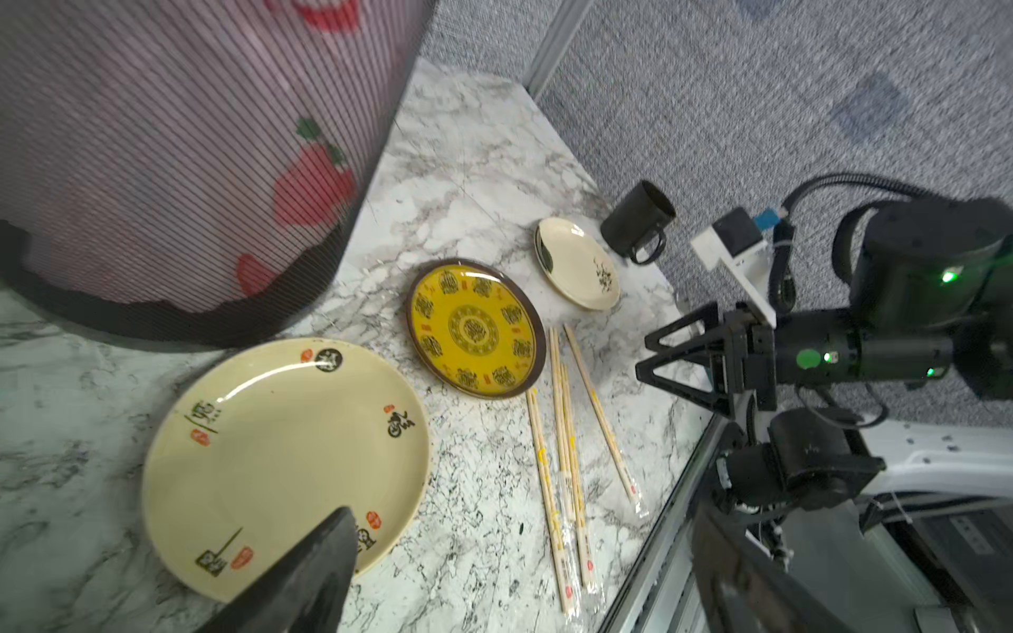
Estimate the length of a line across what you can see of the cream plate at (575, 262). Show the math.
Actual span ≈ 14.7 cm
Edge pixels: (538, 226), (615, 303)
Span in the image = sqrt((615 - 538)^2 + (303 - 226)^2) = 109 px
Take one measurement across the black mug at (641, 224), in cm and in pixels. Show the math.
Actual span ≈ 12.0 cm
Edge pixels: (618, 254), (665, 197)
Span in the image = sqrt((665 - 618)^2 + (254 - 197)^2) = 74 px
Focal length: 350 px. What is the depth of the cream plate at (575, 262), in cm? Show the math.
Depth = focal length * actual span / span in the image = 350 * 14.7 / 109 = 47.2 cm
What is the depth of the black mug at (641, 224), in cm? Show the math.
Depth = focal length * actual span / span in the image = 350 * 12.0 / 74 = 56.8 cm
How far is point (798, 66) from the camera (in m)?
0.53
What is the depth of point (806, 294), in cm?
60.0
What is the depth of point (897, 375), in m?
0.26
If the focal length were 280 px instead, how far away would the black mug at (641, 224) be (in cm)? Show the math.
Depth = focal length * actual span / span in the image = 280 * 12.0 / 74 = 45.4 cm
